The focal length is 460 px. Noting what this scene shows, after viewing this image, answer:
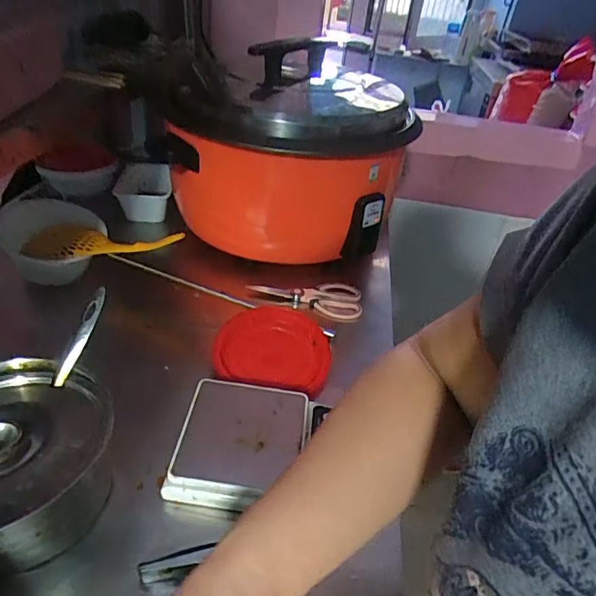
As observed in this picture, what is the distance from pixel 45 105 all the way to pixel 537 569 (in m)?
1.329

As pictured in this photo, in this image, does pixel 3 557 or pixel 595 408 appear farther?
pixel 3 557

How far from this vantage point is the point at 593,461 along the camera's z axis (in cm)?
17.2

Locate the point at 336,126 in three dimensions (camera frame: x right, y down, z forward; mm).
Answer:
(59, -263, 702)

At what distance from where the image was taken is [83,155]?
1302mm

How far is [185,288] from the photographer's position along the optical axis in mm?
783

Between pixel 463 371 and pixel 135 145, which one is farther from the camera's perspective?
pixel 135 145

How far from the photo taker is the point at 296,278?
0.831 m

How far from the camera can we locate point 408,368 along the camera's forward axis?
343 mm

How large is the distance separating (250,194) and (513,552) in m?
0.734

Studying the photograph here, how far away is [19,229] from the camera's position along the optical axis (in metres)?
0.718

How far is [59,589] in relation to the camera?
424 mm

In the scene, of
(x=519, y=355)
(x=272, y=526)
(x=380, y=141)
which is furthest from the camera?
(x=380, y=141)

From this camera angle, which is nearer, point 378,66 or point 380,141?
point 380,141

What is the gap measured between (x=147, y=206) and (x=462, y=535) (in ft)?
2.920

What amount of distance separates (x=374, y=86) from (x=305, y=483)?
3.310 feet

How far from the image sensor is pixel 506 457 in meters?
0.205

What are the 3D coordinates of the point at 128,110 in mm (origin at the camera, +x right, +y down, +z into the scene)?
(-390, -430, 1051)

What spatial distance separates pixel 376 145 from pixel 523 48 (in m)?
1.505

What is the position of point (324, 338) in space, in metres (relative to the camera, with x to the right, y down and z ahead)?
(0.041, 0.062, 0.704)

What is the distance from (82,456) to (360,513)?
26.0 centimetres

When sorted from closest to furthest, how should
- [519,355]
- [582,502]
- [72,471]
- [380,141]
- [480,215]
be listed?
[582,502]
[519,355]
[72,471]
[380,141]
[480,215]

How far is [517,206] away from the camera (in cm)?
114.5
